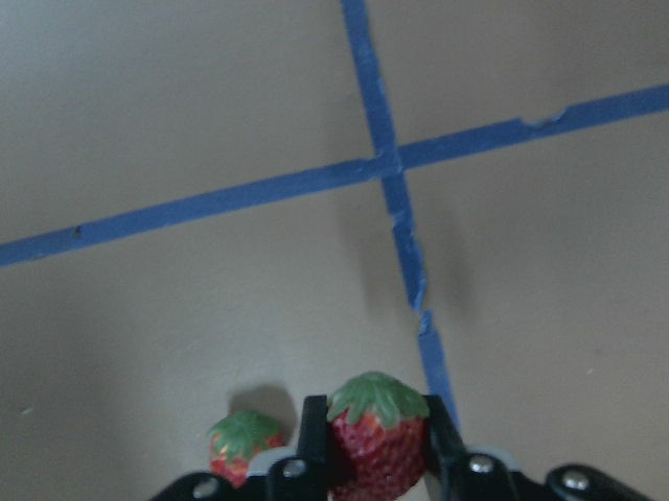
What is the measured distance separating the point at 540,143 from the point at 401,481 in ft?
0.444

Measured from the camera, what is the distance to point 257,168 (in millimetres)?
200

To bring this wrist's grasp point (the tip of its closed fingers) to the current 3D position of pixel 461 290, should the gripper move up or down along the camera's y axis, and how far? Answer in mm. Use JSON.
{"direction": "up", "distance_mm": 42}

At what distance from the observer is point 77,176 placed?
0.207 metres

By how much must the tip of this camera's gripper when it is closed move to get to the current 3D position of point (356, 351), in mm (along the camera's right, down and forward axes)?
(-3, -16, 46)

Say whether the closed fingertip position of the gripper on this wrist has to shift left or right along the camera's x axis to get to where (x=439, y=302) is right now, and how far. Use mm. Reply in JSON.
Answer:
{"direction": "right", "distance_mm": 31}

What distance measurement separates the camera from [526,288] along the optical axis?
0.198 meters

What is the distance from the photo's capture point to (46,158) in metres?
0.207

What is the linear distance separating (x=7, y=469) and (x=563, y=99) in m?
0.296

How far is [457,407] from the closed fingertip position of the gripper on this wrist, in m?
0.061

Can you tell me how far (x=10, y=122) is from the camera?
20.6 cm

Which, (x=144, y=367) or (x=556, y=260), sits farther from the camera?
(x=144, y=367)

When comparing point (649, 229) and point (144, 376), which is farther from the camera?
point (144, 376)

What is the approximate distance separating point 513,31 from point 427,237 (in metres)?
0.086

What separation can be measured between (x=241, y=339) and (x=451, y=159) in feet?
0.380

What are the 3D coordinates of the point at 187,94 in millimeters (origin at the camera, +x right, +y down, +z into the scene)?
(-61, -65, 198)

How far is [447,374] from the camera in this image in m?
0.205

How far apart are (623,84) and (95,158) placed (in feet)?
0.703

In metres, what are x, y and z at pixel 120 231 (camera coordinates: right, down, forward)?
(-0.092, -0.009, 0.208)

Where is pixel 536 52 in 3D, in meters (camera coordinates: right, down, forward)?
(0.077, -0.077, 0.186)

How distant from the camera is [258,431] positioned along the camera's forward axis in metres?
0.195

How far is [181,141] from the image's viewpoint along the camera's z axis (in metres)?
0.201

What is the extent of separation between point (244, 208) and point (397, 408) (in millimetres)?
106

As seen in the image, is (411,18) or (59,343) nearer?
(411,18)

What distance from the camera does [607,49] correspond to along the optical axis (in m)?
0.184
